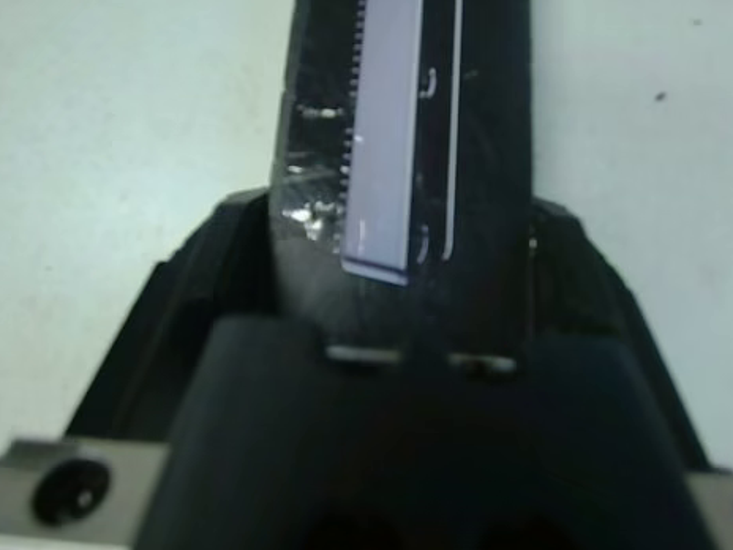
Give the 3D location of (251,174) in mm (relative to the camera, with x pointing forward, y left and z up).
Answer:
(142, 35, 31)

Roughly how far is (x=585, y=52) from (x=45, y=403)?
19.2 cm

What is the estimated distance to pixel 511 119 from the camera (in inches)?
3.85

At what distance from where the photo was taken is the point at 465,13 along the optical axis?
102mm

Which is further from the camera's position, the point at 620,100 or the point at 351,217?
the point at 620,100

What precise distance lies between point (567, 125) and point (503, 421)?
120 millimetres

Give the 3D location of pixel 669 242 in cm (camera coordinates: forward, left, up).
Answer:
(13.4, -9.0, 1.0)

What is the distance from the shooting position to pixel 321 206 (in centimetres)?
10.0

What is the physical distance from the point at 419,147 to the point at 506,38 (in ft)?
0.108

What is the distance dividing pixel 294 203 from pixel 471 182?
3.8 centimetres

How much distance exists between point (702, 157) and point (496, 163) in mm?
88

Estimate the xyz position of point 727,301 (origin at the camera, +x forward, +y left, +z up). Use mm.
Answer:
(130, -105, -8)

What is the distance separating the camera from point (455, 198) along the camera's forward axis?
0.096 metres

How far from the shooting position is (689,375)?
0.128m

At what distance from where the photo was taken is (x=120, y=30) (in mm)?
152

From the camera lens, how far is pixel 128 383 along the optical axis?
7.0cm

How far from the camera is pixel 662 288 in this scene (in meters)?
0.132

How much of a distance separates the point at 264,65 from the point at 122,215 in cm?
6.4

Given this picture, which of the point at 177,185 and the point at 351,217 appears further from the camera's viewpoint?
the point at 177,185

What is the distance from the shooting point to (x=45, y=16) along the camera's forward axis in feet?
0.505
